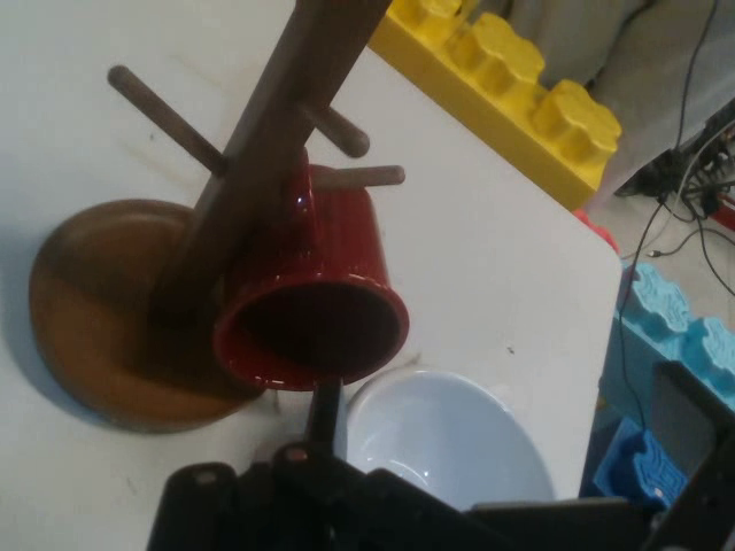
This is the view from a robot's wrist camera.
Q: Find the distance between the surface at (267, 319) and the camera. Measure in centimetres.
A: Around 39.5 cm.
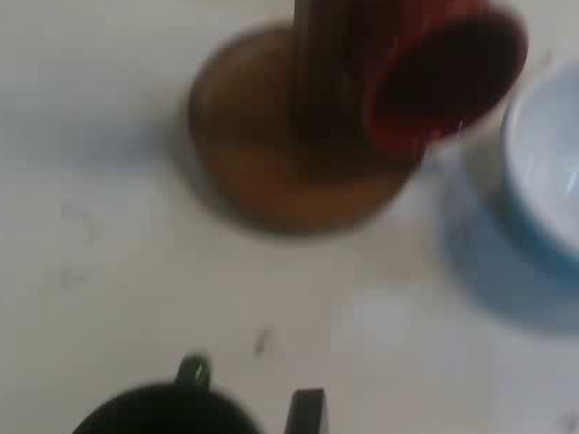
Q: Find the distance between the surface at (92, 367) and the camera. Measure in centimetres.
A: Around 45.7 cm.
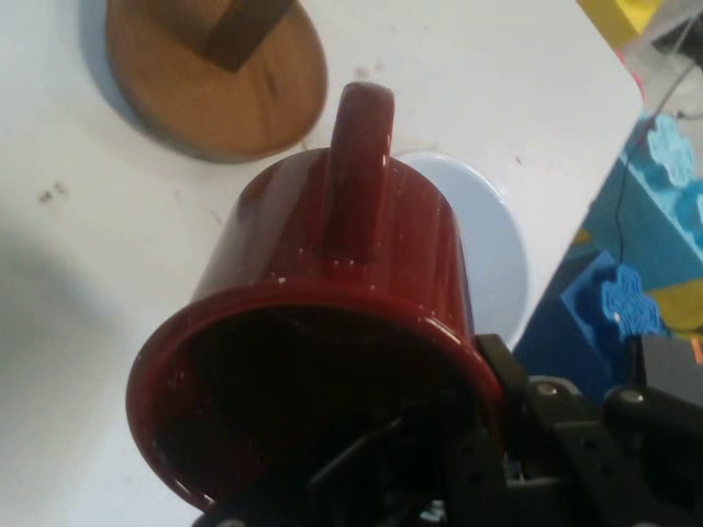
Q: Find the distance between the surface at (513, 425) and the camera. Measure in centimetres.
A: Around 14.4 cm.
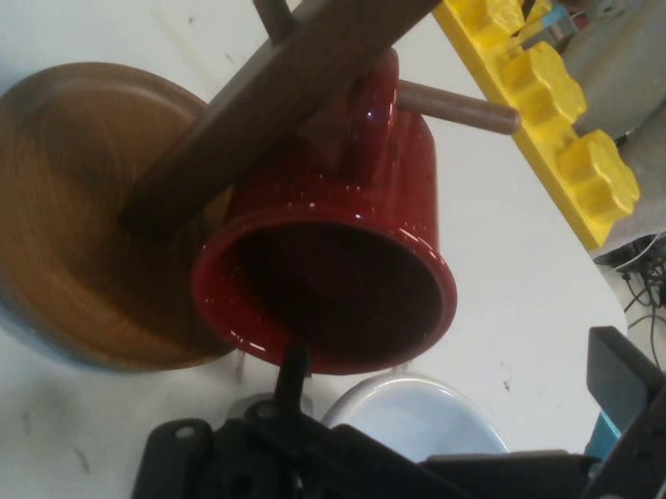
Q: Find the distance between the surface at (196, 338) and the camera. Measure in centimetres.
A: Around 28.0 cm.
